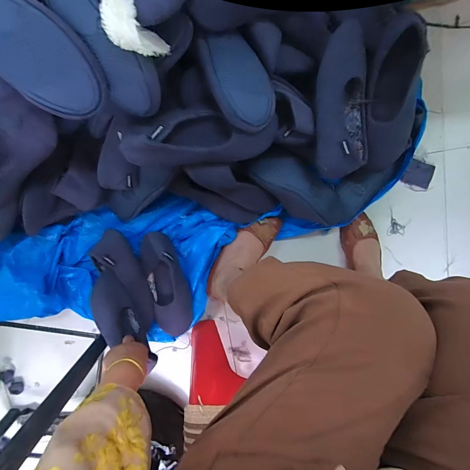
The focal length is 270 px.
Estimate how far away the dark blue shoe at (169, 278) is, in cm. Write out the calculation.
Opposite edges: (154, 231), (181, 335)
True size parallel to the image plane ≈ 24.9 cm
Size in the image = √((181 − 154)² + (335 − 231)²) = 107 px
Depth = focal length × true size / size in the image = 270 × 24.9 / 107 = 62.8 cm
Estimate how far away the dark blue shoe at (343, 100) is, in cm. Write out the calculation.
Opposite edges: (341, 23), (341, 178)
True size parallel to the image plane ≈ 28.9 cm
Size in the image = 178 − 23 = 155 px
Depth = focal length × true size / size in the image = 270 × 28.9 / 155 = 50.3 cm
